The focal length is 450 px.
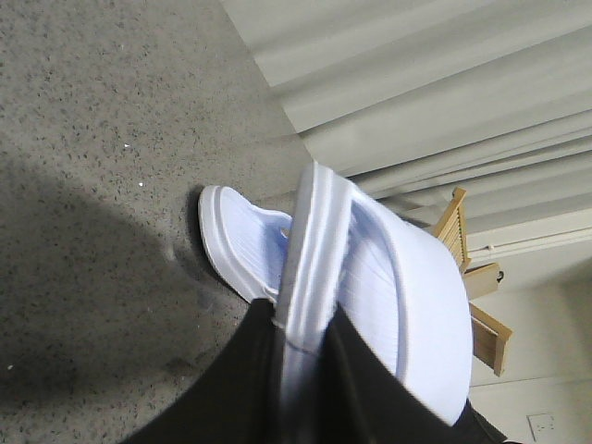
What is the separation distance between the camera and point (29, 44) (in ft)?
0.81

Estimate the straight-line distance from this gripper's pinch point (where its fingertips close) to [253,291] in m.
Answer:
0.29

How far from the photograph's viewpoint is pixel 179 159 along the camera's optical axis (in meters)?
0.38

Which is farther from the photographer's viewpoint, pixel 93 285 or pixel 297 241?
pixel 93 285

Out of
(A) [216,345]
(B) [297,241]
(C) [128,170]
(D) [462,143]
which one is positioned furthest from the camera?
(D) [462,143]

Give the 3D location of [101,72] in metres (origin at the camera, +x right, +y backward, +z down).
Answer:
(-0.129, -0.303, -0.086)

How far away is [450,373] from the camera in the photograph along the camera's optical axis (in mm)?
160

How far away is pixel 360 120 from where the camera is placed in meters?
0.85

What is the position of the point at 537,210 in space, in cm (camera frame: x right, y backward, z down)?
(62.8, -119.7, 1.8)

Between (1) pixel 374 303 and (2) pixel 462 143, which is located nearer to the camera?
(1) pixel 374 303

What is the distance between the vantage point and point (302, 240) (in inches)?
4.08

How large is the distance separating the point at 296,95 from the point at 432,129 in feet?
0.89

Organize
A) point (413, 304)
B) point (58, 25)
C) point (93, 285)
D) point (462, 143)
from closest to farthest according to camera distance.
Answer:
point (413, 304)
point (93, 285)
point (58, 25)
point (462, 143)

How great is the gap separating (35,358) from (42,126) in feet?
0.39

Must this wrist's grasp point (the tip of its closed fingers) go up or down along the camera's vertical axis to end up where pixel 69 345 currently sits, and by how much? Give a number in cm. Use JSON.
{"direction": "down", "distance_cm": 3.7}

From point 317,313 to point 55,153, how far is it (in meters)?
0.21

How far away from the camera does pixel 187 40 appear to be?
0.45 metres

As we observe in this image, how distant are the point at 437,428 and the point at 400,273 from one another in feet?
0.27

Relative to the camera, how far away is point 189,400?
71 millimetres

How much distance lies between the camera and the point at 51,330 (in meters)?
0.22

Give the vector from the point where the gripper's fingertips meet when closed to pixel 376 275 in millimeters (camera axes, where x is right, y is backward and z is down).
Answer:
(27, -38, -9)

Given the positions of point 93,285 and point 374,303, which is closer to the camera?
point 374,303

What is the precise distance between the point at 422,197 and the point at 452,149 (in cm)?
20.6

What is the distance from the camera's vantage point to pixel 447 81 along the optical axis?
2.575ft

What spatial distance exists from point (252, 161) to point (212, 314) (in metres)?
0.23

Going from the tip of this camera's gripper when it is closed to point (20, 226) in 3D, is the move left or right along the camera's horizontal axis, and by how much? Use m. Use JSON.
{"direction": "left", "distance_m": 0.130}

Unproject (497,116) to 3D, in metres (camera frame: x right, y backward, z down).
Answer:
(0.365, -0.835, -0.159)
